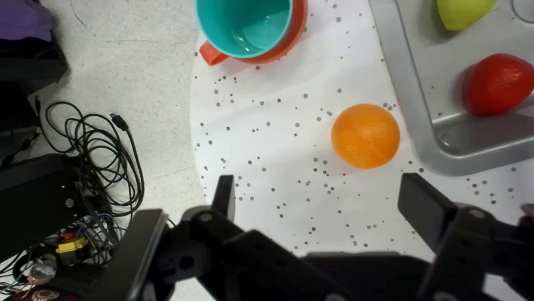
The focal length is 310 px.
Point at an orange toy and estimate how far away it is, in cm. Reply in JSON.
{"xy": [365, 136], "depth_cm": 18.3}
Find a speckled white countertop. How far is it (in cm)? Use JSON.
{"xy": [271, 146], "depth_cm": 24.1}
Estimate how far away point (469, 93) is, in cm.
24.0
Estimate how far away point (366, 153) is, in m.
0.187
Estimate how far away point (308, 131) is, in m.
0.232
